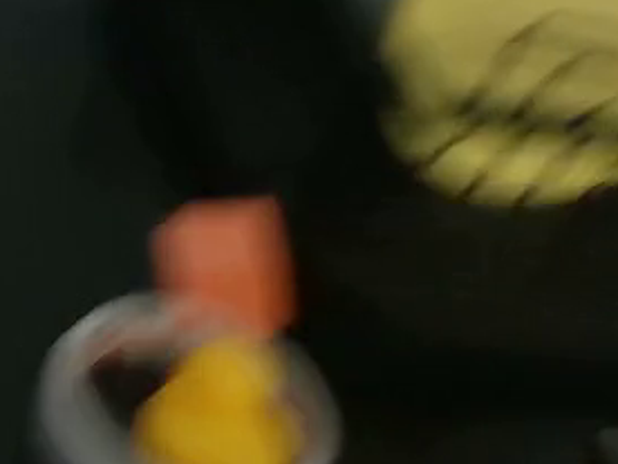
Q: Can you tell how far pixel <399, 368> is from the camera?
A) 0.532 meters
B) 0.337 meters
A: A
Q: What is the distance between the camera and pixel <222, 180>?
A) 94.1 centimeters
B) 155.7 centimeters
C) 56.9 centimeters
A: C
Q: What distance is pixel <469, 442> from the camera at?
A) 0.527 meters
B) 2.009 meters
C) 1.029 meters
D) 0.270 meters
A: A
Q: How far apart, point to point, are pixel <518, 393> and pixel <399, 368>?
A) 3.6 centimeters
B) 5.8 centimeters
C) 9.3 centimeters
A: B
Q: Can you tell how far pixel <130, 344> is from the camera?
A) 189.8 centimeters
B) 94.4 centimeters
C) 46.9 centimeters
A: C
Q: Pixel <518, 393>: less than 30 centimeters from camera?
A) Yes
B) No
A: B
